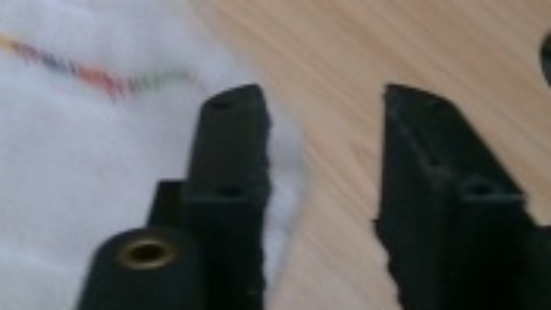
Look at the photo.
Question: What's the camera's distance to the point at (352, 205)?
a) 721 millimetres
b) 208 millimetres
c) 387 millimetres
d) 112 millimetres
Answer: b)

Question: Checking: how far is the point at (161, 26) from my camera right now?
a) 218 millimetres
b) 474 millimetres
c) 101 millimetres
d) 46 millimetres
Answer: a)

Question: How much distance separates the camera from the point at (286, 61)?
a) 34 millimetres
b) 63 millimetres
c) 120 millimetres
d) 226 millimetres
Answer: d)

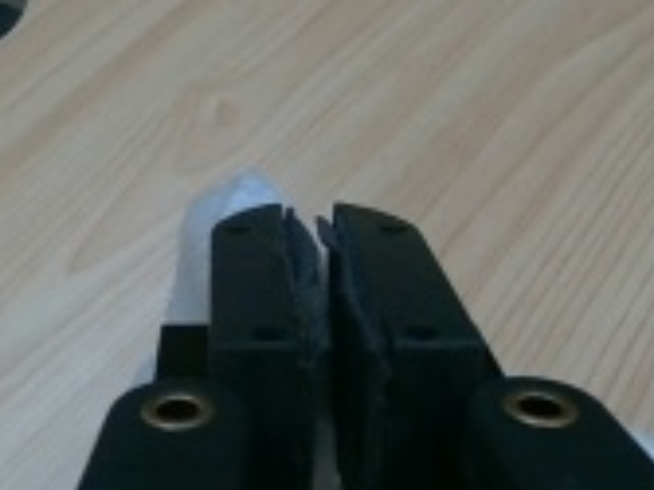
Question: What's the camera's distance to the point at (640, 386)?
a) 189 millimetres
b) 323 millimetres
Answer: a)

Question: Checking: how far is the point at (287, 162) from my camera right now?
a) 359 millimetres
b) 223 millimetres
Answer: b)

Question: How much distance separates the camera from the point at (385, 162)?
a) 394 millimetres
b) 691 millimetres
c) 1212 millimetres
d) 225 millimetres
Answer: d)

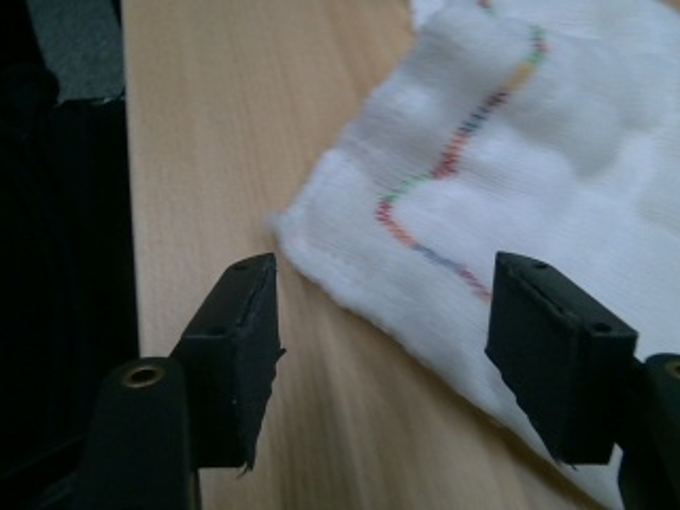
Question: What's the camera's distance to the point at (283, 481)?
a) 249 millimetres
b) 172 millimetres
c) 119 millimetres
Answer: c)

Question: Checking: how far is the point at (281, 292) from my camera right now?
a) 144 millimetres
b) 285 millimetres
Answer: a)

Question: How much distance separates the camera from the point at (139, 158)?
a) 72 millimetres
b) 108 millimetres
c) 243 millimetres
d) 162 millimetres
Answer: d)

